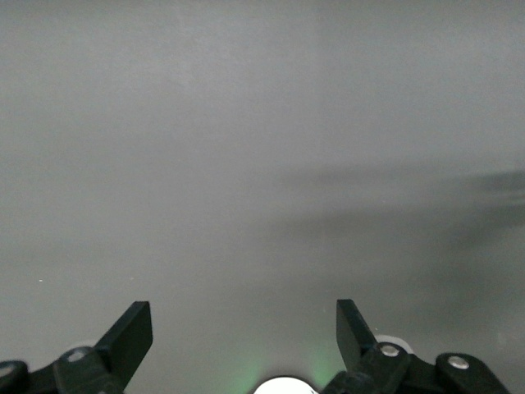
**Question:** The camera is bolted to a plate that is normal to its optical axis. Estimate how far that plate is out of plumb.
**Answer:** 73°.

